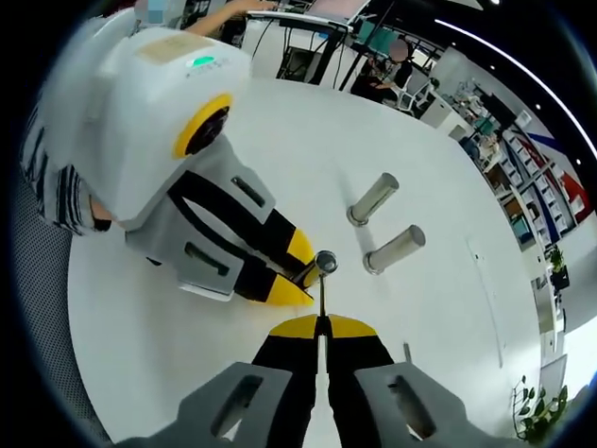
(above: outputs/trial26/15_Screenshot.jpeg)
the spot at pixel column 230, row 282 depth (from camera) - 0.10 m
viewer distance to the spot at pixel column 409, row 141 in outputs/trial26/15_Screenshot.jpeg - 0.40 m
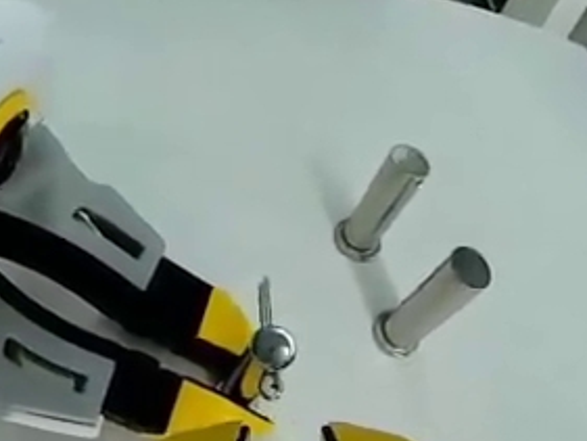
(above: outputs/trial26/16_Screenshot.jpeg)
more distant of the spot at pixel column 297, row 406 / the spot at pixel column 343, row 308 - The spot at pixel column 343, row 308
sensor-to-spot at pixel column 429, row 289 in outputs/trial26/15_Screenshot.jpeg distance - 0.19 m
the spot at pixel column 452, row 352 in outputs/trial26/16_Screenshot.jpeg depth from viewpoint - 0.21 m
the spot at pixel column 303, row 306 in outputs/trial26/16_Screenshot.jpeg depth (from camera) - 0.20 m
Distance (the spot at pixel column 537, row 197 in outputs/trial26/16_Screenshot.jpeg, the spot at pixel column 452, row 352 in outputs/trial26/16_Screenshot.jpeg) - 0.19 m
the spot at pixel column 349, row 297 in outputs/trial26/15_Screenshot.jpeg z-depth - 0.17 m
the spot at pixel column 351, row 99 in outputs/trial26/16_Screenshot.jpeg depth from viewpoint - 0.32 m
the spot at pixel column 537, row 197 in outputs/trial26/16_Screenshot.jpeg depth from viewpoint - 0.33 m
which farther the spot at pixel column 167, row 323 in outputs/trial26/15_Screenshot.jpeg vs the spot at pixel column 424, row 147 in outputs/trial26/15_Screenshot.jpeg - The spot at pixel column 424, row 147 in outputs/trial26/15_Screenshot.jpeg
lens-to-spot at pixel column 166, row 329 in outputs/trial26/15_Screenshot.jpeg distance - 0.11 m
